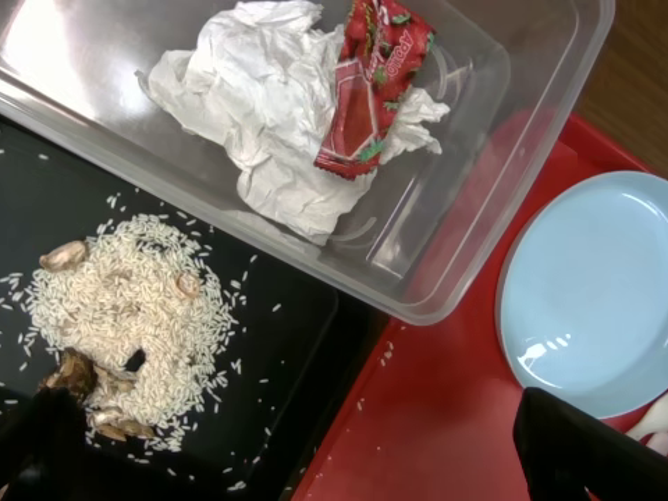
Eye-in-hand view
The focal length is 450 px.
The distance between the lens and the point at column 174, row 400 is 29.0 cm.
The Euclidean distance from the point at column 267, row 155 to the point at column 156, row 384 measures 16.3 cm.
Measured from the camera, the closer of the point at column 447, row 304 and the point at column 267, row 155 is the point at column 447, row 304.
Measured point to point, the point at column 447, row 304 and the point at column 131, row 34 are 23.3 cm apart.
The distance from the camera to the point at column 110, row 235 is 26.8 cm.
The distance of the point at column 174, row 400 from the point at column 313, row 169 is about 17.5 cm.
